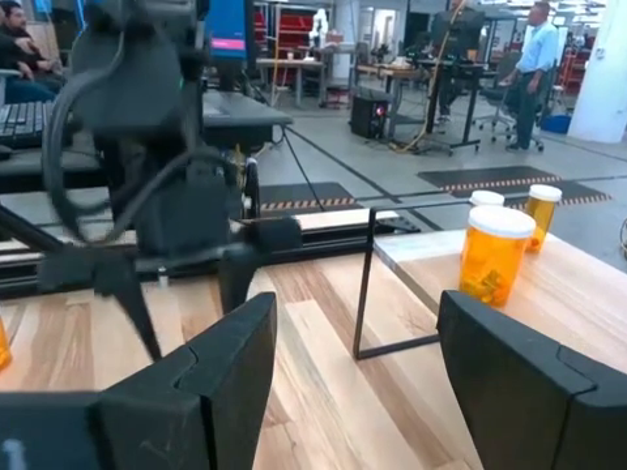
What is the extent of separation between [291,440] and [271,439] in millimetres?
19

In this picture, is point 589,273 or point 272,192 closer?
point 589,273

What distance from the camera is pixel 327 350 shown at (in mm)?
485

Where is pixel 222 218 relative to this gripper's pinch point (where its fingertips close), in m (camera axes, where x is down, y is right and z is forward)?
(-0.029, -0.070, 0.163)

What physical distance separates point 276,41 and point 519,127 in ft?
9.667

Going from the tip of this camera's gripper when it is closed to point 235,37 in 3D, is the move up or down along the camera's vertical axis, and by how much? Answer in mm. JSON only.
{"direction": "up", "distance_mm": 397}

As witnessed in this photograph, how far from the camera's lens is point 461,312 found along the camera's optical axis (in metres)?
0.090

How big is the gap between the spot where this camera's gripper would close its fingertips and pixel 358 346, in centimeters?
37.8

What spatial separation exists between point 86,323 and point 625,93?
6.169 m

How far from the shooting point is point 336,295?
0.588 metres

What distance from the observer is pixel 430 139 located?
4950 millimetres

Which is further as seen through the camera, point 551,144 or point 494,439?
point 551,144

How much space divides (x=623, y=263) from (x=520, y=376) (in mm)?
3116

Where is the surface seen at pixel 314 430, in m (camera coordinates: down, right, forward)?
(0.179, 0.001, 0.384)

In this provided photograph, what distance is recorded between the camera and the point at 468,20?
429.6 cm

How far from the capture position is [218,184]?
262mm

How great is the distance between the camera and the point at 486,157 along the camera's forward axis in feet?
15.038

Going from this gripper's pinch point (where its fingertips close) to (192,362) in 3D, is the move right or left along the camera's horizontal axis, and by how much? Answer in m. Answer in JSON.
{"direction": "left", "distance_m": 0.031}

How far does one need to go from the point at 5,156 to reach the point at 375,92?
453.2 cm

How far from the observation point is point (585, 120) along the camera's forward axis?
5188mm

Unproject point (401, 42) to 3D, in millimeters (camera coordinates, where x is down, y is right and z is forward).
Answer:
(-2195, 1005, 4782)

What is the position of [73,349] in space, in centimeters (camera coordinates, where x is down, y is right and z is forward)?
(12.7, -26.6, 46.8)

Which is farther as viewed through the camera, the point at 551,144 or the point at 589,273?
the point at 551,144

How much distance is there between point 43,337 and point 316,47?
5220 millimetres

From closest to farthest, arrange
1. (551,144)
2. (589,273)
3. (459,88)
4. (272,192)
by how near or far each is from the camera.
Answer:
(589,273)
(272,192)
(459,88)
(551,144)

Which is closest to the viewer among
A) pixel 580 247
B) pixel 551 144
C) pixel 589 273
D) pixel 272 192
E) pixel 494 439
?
pixel 494 439

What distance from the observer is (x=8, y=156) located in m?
0.933
